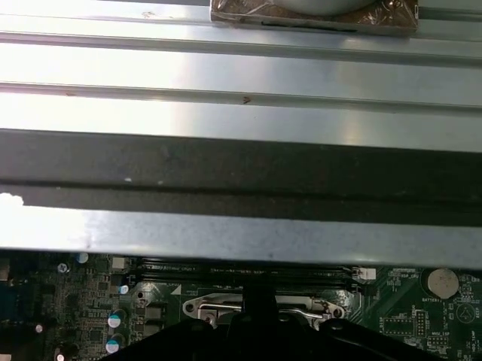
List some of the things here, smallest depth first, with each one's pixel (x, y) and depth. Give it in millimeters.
- green computer motherboard: [91, 300]; 188 mm
- clear plastic package: [388, 17]; 227 mm

